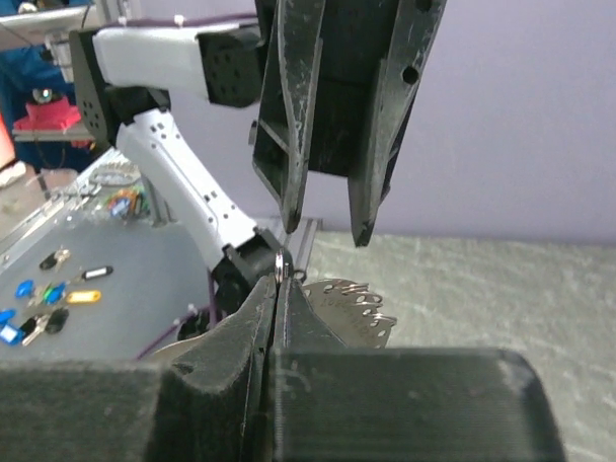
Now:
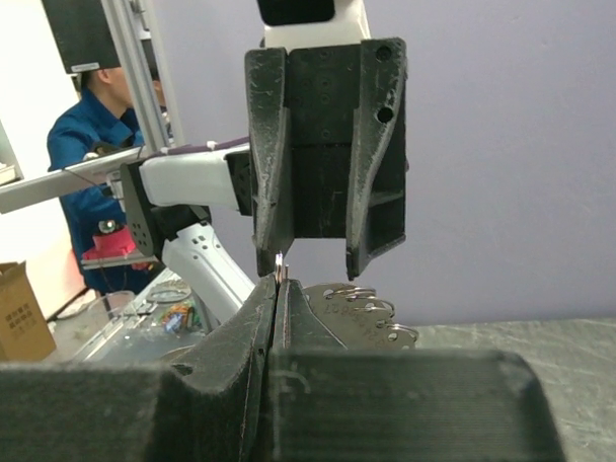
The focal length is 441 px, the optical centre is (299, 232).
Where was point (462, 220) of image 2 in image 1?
[425, 136]
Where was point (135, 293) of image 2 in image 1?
[77, 173]
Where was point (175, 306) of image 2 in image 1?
[123, 191]
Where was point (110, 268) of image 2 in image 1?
[47, 143]
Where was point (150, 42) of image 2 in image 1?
out of view
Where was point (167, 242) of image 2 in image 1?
[123, 127]
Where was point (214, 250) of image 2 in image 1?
[173, 141]
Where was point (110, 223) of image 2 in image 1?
[47, 92]
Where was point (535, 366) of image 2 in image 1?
[467, 280]
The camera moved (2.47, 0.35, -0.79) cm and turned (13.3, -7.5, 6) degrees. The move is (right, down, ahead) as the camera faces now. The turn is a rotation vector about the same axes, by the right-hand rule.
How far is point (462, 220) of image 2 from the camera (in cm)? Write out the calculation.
In image 1: (425, 136)
Lens distortion: small
Without the rotation = (425, 136) rotated by (-13.3, 7.5, -6) degrees = (480, 222)
Parallax in x = 480 − 462 = 18 px
Pixels from centre = 480 − 299 = 181 px
Depth = (focal length × move right − pixels from centre × move ahead) / parallax = (441 × 2.47 − 181 × (-0.79)) / 18 = (1089.27 − (-142.99)) / 18 = 1232.26 / 18 = 68.5 cm
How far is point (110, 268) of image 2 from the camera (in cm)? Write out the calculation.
In image 1: (47, 143)
Lens distortion: small
Without the rotation = (47, 143) rotated by (-13.3, 7.5, -6) degrees = (119, 271)
Parallax in x = 119 − 110 = 9 px, too small to triangulate
Estimated depth ≈ 142.0 cm
